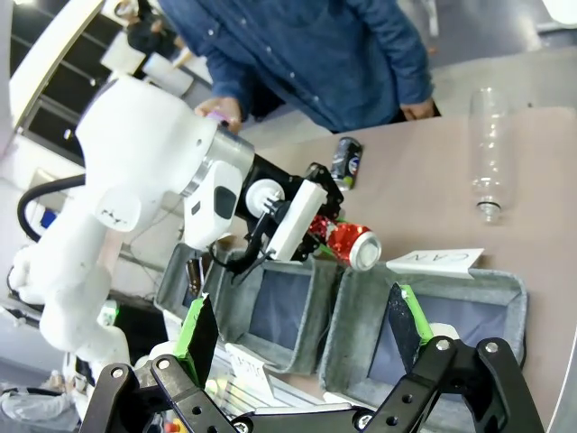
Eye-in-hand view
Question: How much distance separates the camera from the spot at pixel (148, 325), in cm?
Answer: 185.7 cm

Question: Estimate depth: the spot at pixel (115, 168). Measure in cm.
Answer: 29.5 cm

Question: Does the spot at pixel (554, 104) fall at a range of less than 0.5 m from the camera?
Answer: no

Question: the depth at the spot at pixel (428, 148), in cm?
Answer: 61.3 cm

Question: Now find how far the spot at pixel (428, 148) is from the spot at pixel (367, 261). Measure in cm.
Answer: 34.8 cm

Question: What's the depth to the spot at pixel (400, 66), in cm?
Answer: 59.8 cm

